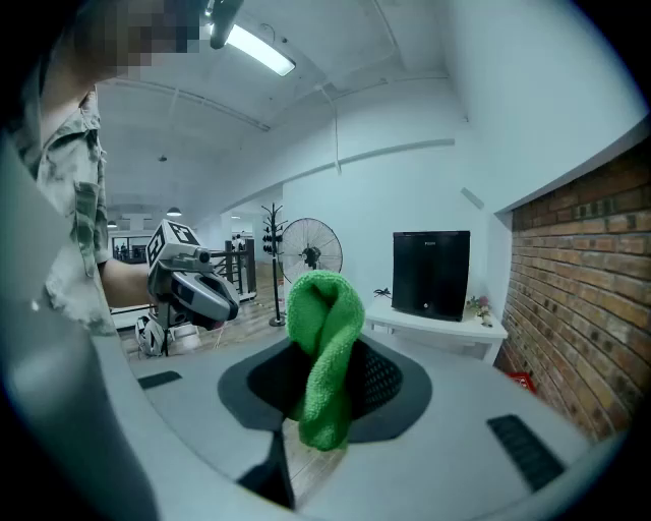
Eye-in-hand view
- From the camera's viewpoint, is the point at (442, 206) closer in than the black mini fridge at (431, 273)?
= No
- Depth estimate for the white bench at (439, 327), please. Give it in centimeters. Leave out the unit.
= 64.6
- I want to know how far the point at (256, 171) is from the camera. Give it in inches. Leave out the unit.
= 98.1
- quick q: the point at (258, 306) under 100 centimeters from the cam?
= No
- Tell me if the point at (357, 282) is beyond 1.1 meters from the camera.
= Yes
